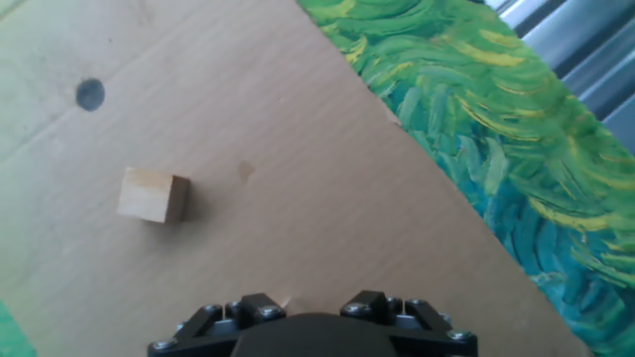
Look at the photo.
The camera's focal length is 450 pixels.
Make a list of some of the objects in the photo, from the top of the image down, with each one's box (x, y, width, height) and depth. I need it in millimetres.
- green painted canvas: [298, 0, 337, 357], 307 mm
- brown cardboard sheet: [0, 0, 584, 357], 305 mm
- metal radiator: [486, 0, 149, 154], 317 mm
- wooden cube: [117, 168, 73, 55], 277 mm

